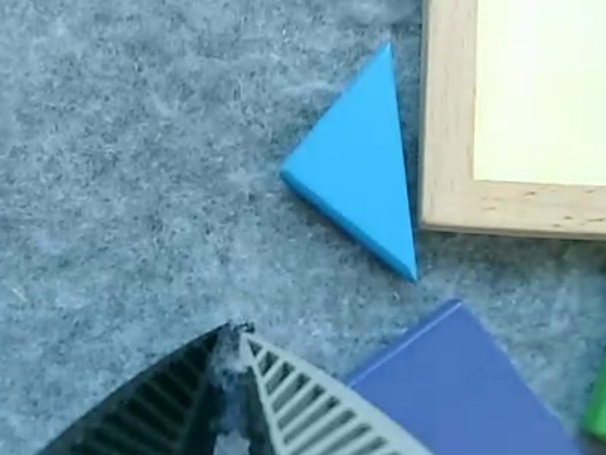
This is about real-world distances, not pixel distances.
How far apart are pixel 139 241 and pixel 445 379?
0.214 feet

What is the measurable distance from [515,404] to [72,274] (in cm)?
8.8

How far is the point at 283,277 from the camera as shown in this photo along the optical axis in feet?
0.443

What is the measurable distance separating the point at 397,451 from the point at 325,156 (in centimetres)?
5.8

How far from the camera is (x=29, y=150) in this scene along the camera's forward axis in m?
0.139

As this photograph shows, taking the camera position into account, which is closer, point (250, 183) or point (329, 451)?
point (329, 451)

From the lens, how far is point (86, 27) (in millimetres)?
142

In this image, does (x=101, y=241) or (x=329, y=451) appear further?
(x=101, y=241)

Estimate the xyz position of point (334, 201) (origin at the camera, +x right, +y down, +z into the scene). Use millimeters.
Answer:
(6, -5, 127)

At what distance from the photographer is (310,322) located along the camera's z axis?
0.438 feet

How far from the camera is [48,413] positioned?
132 mm

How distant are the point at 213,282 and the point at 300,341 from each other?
21 millimetres

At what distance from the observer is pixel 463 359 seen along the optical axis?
4.79 inches

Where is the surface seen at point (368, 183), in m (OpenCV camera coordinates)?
(0.012, -0.008, 0.128)

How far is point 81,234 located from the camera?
0.450ft

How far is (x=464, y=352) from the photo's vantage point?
0.401 feet

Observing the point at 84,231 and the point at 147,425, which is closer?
the point at 147,425

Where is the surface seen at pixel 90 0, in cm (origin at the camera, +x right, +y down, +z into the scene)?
(-4.5, -4.8, 14.3)

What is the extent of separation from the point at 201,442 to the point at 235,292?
0.037m

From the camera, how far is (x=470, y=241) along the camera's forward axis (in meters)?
0.135

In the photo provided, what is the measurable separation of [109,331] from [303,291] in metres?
0.040
